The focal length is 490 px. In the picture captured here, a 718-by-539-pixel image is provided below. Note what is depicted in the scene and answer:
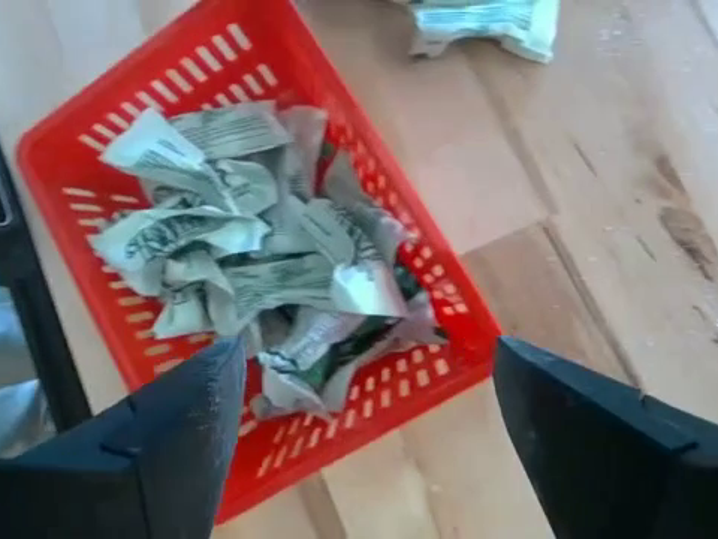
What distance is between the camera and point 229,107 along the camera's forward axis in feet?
0.59

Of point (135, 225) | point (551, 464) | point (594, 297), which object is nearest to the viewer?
point (551, 464)

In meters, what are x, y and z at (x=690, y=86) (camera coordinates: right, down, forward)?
(0.126, -0.070, 0.192)

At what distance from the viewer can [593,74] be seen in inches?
7.74

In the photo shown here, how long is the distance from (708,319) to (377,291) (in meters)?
0.13

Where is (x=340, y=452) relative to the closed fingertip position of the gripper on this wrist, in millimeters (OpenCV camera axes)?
(-10, 37, 38)

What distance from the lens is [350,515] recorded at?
202 millimetres

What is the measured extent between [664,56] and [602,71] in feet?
0.07

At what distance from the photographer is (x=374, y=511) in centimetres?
20.1

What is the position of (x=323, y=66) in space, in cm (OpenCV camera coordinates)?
(-1.2, -6.6, 15.8)

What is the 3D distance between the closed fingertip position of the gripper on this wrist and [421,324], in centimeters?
7.9

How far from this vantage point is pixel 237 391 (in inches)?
3.84

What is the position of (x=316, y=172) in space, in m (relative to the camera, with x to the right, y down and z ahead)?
(-0.018, -0.039, 0.196)

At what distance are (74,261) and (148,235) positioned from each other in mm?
28

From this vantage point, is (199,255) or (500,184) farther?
(500,184)

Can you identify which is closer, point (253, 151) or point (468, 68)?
point (253, 151)

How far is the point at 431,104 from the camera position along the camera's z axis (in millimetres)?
205

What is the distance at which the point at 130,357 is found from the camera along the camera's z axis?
161 mm

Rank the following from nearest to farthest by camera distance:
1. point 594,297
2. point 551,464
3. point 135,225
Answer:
point 551,464 < point 135,225 < point 594,297

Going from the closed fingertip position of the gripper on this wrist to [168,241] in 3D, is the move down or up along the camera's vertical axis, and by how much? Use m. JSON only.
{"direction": "up", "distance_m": 0.028}

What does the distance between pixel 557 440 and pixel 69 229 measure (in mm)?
167

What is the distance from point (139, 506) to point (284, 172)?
142 mm

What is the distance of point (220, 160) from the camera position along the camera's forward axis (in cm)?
17.7

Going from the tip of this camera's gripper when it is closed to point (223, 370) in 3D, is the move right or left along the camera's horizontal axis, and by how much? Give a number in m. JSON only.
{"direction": "left", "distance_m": 0.029}

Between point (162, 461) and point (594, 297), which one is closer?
point (162, 461)

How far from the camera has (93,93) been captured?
0.544ft

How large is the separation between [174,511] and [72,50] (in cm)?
24.6
